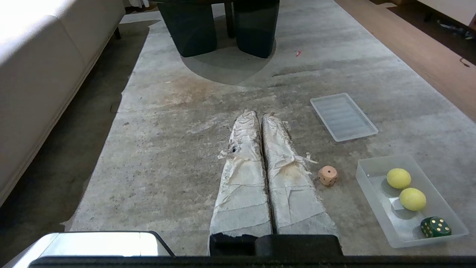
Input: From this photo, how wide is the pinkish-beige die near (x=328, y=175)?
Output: 6.4 centimetres
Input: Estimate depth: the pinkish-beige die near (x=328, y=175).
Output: 79.0 centimetres
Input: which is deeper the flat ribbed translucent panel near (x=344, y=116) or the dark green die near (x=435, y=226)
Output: The flat ribbed translucent panel
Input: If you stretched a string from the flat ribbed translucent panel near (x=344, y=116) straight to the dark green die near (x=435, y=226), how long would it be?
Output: 51.8 centimetres
